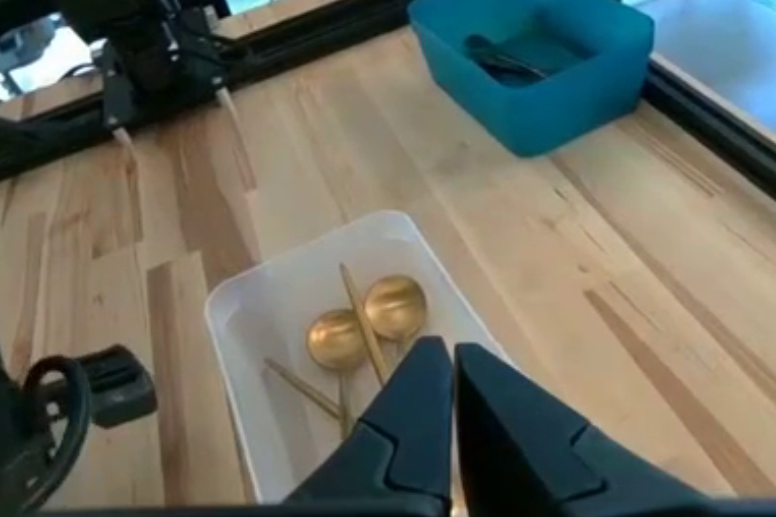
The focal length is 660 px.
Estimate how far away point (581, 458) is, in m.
0.066
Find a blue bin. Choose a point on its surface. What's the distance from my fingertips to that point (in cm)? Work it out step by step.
Where the fingertips would meet: pixel (466, 364), depth ~ 10.9 cm
Blue bin: pixel (559, 25), depth ~ 58.2 cm
Ahead = object depth - fingertip depth = 58.2 - 10.9 = 47.3 cm
Right of the fingertips ~ 12.8 cm
Down from the fingertips ~ -21.9 cm
Total distance = sqrt(ahead**2 + right**2 + down**2) = sqrt(47.3**2 + 12.8**2 + (-21.9)**2) = 53.7 cm
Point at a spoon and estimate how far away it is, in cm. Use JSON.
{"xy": [337, 351], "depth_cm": 39.2}
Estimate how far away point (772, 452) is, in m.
0.311
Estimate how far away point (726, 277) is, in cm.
38.6
